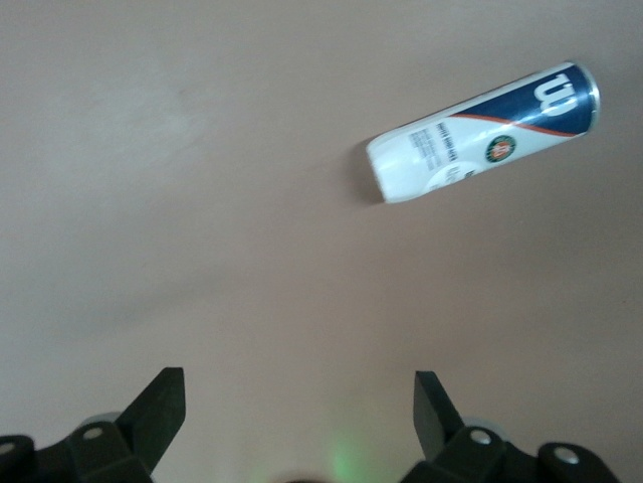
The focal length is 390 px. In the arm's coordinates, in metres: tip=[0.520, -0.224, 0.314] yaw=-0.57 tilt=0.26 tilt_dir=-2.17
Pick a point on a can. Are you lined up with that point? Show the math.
Can: at (548, 108)
Where the gripper would land: (317, 205)
Gap right in the picture ≈ 0.219 m
Gap up in the picture ≈ 0.107 m
Picture right, in the arm's axes = (cos(yaw), sin(yaw)) = (cos(-0.57), sin(-0.57)) = (0.842, -0.540)
Picture up, in the arm's axes = (-sin(yaw), cos(yaw)) = (0.540, 0.842)
Move = gap right × picture right + gap up × picture up = 0.219 × (0.842, -0.540) + 0.107 × (0.540, 0.842) = (0.242, -0.028) m
Target = tip + move = (0.520, -0.224) + (0.242, -0.028) = (0.762, -0.252) m
Length of the move = √(0.242² + (-0.028)²) = 0.244 m
Lined up (within 0.02 m)? 0.244 ≥ 0.02, so no
